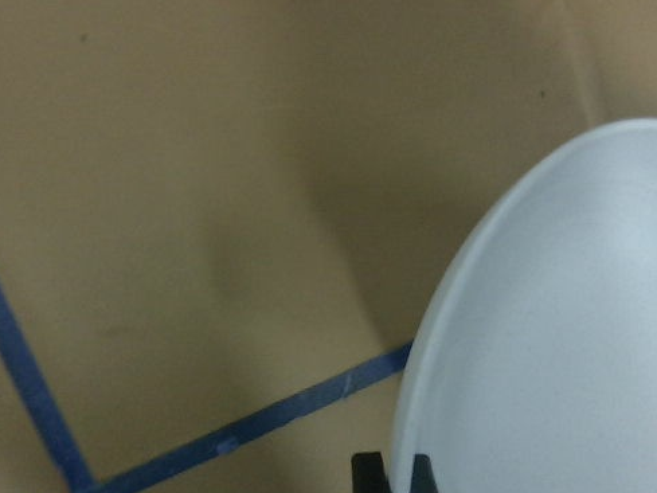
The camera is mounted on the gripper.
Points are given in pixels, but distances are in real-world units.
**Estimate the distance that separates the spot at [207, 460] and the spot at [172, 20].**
The distance from the spot at [207, 460] to the spot at [172, 20] is 15.8 centimetres.

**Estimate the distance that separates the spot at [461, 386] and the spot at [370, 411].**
The distance from the spot at [461, 386] to the spot at [370, 411] is 7.0 centimetres.

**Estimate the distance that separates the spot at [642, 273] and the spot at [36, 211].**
The distance from the spot at [642, 273] to the spot at [36, 211] is 20.5 centimetres.

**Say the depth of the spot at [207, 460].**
The distance between the lens and the spot at [207, 460] is 23.0 centimetres.

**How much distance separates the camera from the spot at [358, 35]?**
The estimated depth of the spot at [358, 35] from the camera is 23.3 centimetres.

